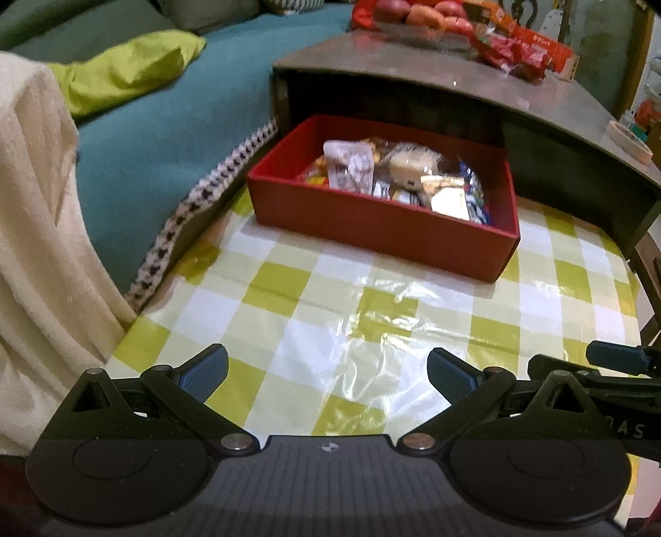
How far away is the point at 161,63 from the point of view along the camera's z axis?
0.27 meters

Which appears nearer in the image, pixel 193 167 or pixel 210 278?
pixel 193 167

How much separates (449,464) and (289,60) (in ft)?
1.59

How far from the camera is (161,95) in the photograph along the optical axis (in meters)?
0.29

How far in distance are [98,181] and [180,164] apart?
87mm

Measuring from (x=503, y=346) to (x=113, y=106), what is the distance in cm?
56.4

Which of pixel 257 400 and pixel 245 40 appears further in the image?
pixel 245 40

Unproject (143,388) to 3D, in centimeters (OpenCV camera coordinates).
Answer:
(-5.8, 3.4, 7.9)

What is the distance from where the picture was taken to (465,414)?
0.225ft

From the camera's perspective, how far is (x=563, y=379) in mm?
73

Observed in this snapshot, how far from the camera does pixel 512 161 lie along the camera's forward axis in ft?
1.18

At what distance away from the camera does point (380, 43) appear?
1.550ft

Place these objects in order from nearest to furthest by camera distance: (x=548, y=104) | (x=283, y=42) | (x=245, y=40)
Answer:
(x=548, y=104), (x=283, y=42), (x=245, y=40)

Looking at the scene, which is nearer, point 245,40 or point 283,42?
point 283,42

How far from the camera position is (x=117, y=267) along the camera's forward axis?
23.9cm

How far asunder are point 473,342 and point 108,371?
373mm

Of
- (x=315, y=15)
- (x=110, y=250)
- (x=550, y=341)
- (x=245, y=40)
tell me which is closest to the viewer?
(x=110, y=250)

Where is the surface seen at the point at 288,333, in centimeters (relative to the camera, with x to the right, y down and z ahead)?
(-3.9, 5.0, 28.3)

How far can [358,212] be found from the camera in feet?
0.99

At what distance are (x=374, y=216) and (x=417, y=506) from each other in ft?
0.91

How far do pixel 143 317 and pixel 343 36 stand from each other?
2.147 ft

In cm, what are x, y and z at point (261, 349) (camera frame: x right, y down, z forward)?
(-6.3, 6.5, 27.4)

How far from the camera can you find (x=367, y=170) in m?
0.34
